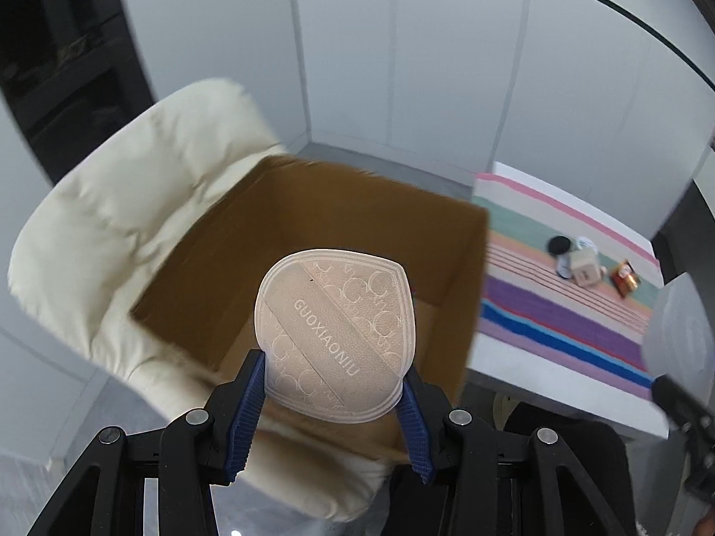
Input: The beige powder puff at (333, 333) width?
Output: About 2.4 inches, judging by the image.
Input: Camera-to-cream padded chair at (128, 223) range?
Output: Roughly 15.1 inches from the viewpoint.
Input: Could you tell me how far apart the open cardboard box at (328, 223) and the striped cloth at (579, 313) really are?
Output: Approximately 18.6 inches.
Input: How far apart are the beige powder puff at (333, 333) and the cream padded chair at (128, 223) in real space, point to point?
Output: I'd say 16.5 inches.
